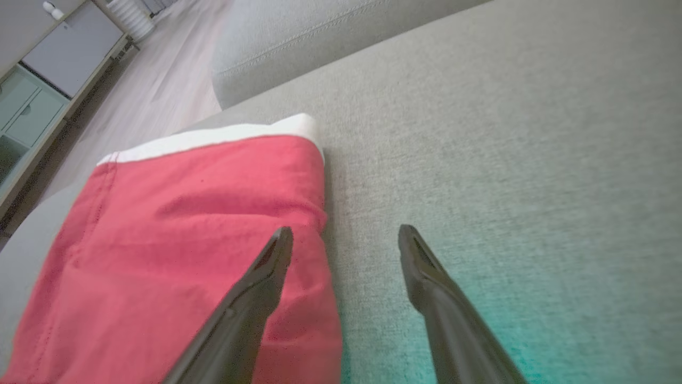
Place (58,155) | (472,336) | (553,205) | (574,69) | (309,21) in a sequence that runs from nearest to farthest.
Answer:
(472,336)
(553,205)
(574,69)
(309,21)
(58,155)

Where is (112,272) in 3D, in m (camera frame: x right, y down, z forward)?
(-0.102, 0.026, 0.114)

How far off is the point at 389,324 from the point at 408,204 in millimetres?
58

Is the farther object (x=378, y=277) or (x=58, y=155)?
(x=58, y=155)

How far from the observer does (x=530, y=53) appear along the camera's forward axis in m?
0.16

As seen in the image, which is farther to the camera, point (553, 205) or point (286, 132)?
point (286, 132)

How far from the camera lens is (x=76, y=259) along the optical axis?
0.413 ft

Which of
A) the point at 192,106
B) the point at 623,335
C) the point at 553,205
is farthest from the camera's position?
the point at 192,106

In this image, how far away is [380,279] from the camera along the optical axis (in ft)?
0.40

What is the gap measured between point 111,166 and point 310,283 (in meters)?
0.17

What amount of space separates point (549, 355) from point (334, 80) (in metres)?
0.23

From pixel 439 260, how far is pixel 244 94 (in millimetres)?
466

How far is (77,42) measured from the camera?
6.058 feet

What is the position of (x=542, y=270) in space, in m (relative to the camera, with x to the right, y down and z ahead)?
(0.078, 0.022, 0.100)

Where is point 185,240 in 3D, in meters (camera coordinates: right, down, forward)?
(-0.068, 0.012, 0.114)

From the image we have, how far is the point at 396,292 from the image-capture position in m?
0.12

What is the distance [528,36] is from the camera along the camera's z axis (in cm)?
16.8

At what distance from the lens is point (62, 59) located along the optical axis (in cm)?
172.3

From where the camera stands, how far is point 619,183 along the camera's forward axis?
104 mm

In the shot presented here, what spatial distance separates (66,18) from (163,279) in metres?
2.97

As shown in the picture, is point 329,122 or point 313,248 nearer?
point 313,248

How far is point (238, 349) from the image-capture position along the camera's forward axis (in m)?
0.06

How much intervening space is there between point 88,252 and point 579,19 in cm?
31.7
